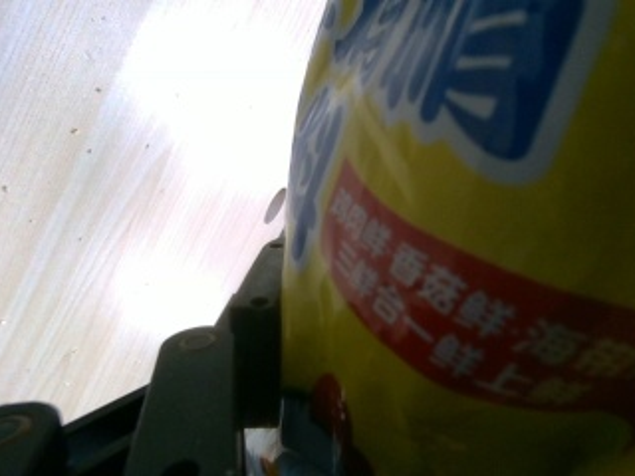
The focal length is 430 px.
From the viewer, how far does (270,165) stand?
0.307 m

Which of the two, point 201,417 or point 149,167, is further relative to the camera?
point 149,167

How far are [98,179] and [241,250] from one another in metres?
0.135

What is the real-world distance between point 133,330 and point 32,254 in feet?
0.275

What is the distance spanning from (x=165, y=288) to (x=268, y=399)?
19.6 centimetres

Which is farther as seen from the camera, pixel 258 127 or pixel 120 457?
pixel 258 127

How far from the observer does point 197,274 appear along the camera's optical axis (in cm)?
29.0

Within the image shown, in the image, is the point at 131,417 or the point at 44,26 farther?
the point at 44,26

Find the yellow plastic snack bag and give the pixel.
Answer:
[550,248]

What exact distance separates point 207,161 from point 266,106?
0.055 m

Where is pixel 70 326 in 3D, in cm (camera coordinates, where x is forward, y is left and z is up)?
(21.4, 11.6, -4.2)

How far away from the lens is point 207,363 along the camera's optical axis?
76 millimetres

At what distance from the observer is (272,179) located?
1.037ft

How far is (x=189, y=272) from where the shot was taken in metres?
0.282

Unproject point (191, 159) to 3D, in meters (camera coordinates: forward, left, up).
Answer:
(0.239, 0.067, 0.042)

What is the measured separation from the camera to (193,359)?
0.077m

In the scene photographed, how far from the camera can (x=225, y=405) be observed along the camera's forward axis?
6.7 centimetres

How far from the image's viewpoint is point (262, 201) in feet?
1.045
